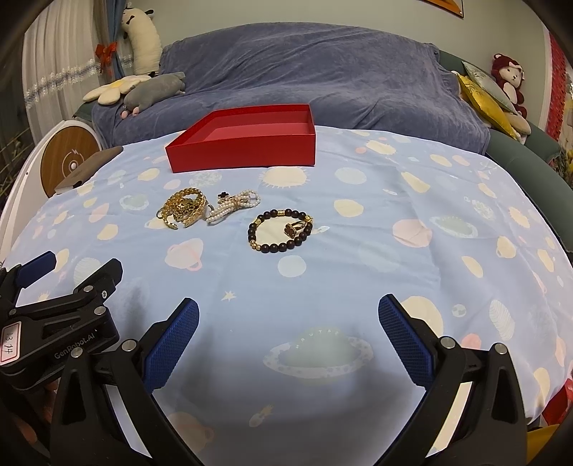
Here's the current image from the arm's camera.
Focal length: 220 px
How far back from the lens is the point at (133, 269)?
I'd estimate 18.6 cm.

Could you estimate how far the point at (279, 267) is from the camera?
18.9 cm.

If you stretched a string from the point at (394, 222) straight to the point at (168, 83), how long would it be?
Straight line: 144.7 cm.

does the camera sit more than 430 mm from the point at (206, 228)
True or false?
False.

